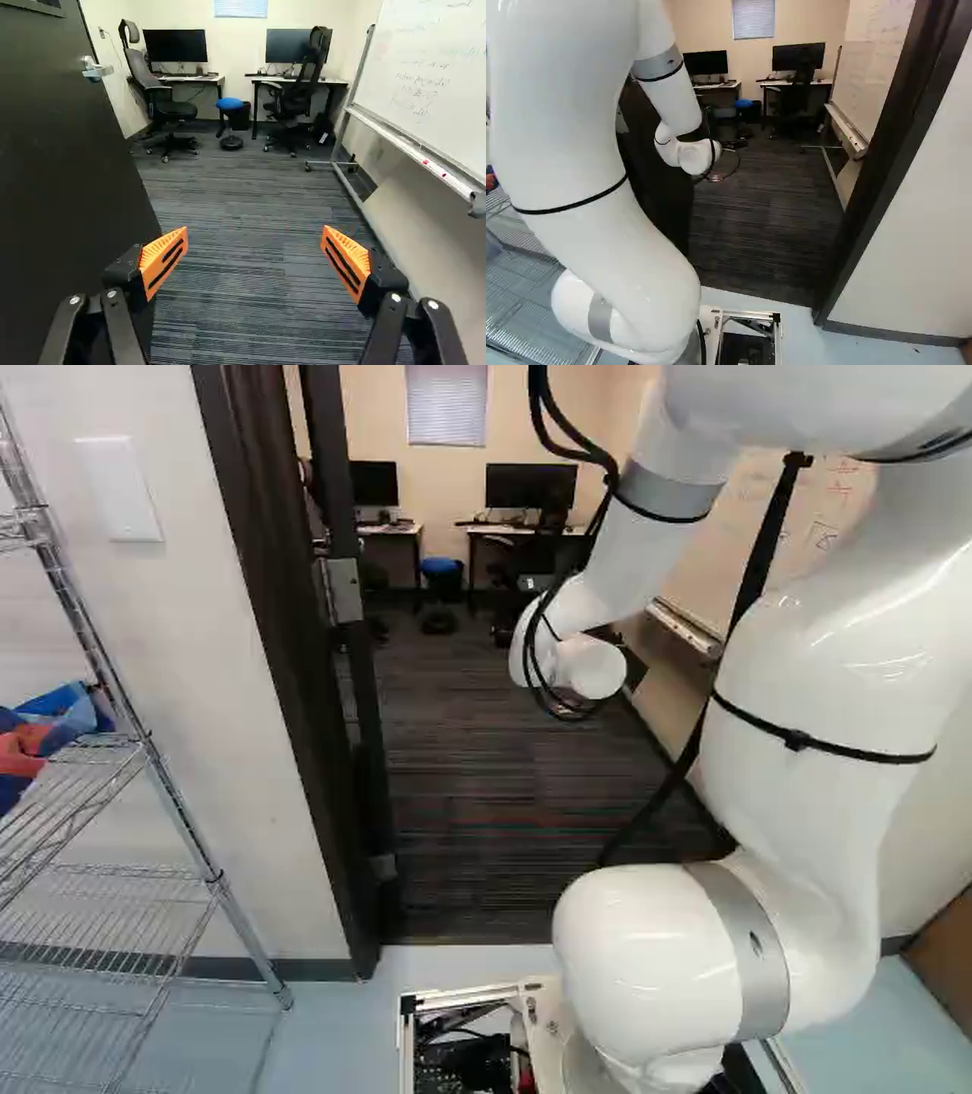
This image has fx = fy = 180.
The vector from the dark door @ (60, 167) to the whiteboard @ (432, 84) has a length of 146.8 cm.
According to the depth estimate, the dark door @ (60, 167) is 46.0 cm from the camera.
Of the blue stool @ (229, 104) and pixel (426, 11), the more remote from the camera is the blue stool @ (229, 104).
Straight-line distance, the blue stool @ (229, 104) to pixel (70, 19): 159.6 cm.
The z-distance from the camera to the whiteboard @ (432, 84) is 82.3 cm.
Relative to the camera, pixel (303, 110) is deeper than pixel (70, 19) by 154.2 cm.
